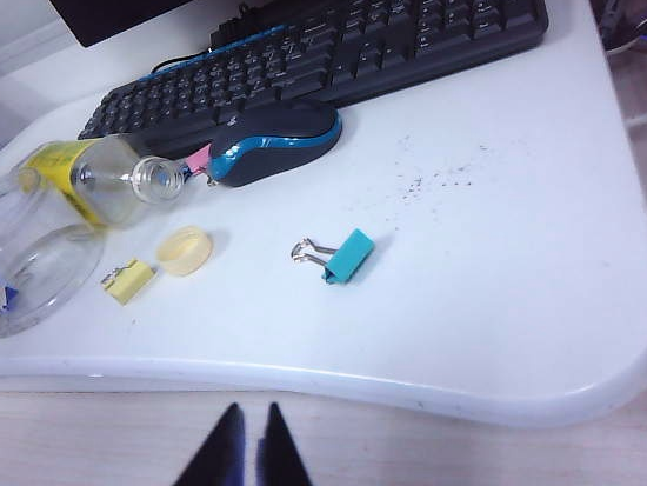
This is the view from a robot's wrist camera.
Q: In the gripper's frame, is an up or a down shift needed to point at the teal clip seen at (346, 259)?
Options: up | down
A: down
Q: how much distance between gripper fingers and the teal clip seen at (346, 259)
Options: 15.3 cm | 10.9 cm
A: 15.3 cm
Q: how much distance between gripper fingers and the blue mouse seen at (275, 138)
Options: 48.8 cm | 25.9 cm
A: 25.9 cm
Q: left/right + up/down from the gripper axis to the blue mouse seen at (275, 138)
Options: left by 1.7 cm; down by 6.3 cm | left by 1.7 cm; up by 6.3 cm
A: left by 1.7 cm; down by 6.3 cm
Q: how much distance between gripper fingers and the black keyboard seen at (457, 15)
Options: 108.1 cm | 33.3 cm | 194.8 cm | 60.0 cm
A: 33.3 cm
